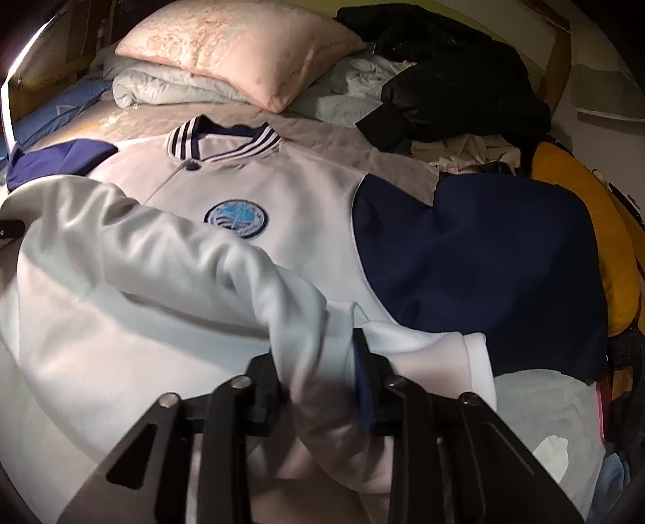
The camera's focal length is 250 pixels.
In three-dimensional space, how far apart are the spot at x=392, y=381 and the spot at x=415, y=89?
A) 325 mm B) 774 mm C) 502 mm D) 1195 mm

C) 502 mm

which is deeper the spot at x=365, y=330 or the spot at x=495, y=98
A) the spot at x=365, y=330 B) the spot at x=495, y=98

B) the spot at x=495, y=98

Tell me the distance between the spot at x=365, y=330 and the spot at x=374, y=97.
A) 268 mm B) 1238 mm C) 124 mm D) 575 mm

D) 575 mm

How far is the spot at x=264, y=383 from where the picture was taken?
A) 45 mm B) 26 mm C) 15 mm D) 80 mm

D) 80 mm

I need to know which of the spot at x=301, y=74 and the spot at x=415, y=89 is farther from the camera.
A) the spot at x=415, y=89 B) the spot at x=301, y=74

B) the spot at x=301, y=74

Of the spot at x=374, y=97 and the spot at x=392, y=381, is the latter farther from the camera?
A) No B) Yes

A) No

